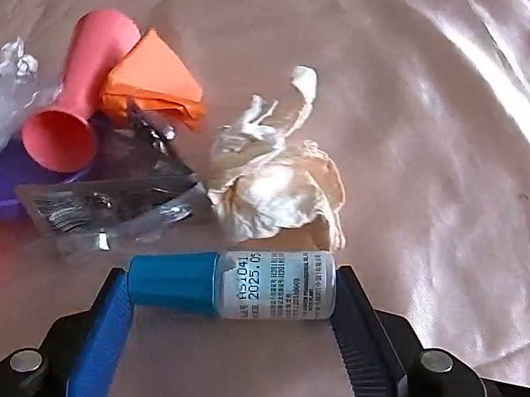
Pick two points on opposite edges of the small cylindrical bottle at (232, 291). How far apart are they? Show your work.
True size: about 1.8 cm
Opposite edges: (232, 252), (232, 317)
Apparent size = 317 - 252 = 65 px
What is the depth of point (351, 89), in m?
0.185
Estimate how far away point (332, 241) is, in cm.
13.1
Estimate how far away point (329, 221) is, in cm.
12.9
